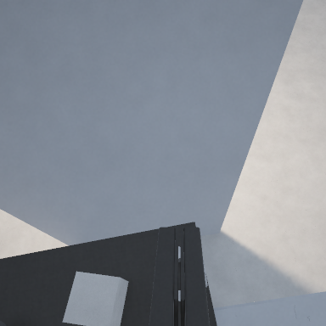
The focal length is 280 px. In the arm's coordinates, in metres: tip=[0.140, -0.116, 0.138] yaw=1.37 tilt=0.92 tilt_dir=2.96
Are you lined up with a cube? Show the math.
Cube: at (96, 299)
Spot straight below the gripper: (185, 277)
Gap right in the image ≈ -0.067 m
Gap up in the image ≈ -0.019 m
Image right, in the arm's axes = (cos(yaw), sin(yaw)) = (cos(1.37), sin(1.37)) = (0.199, 0.980)
Image up, in the arm's axes = (-sin(yaw), cos(yaw)) = (-0.980, 0.199)
Move = gap right * image right + gap up * image up = -0.067 * (0.199, 0.980) + (-0.019) * (-0.980, 0.199) = (0.005, -0.069) m
Goal = tip + move = (0.140, -0.116) + (0.005, -0.069) = (0.145, -0.185) m
Length of the move = sqrt(0.005^2 + (-0.069)^2) = 0.069 m
Lined up (within 0.02 m)? 0.069 >= 0.02, so no
